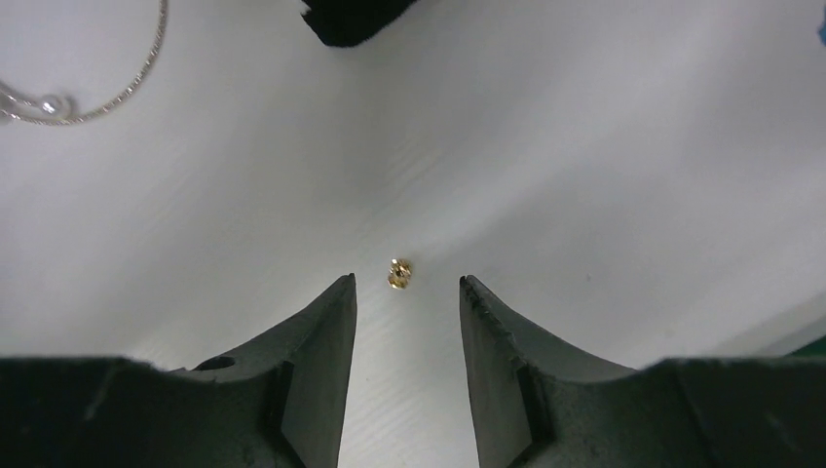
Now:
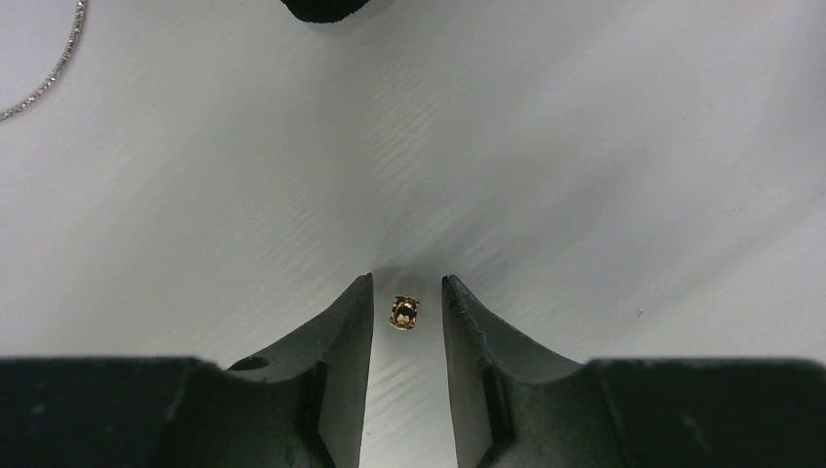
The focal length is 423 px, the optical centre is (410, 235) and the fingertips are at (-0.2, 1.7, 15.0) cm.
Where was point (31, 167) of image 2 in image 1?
[105, 157]
